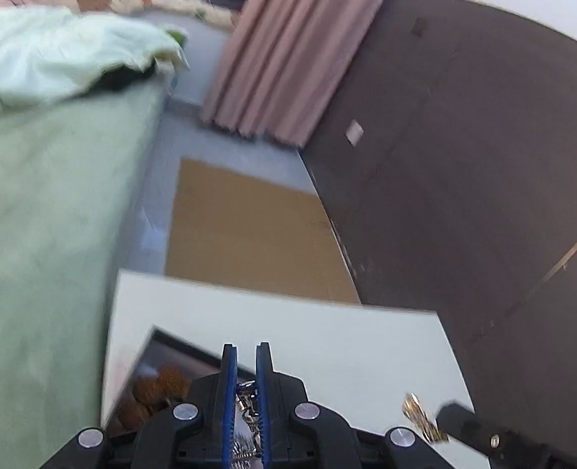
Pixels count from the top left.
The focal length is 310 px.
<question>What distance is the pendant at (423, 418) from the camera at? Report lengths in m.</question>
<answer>0.281</answer>
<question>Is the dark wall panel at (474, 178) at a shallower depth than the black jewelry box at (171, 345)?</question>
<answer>No.</answer>
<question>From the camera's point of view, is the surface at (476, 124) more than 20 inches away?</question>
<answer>Yes.</answer>
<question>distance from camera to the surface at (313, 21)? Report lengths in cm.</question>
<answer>123.7</answer>
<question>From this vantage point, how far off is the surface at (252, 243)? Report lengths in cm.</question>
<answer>107.8</answer>
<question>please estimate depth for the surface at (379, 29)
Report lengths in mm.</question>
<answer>1301</answer>
